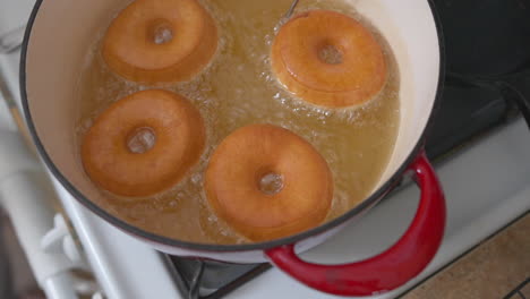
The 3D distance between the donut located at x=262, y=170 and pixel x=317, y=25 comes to 13.1 cm.
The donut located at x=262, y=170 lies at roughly 51.5 cm from the camera.
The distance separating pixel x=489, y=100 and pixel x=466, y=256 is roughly 11.9 cm.
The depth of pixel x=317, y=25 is 57.2 cm.
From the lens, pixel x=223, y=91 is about 57.9 cm away.
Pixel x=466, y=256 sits 54.4 cm from the camera.
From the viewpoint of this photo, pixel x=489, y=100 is 56.0 cm away.
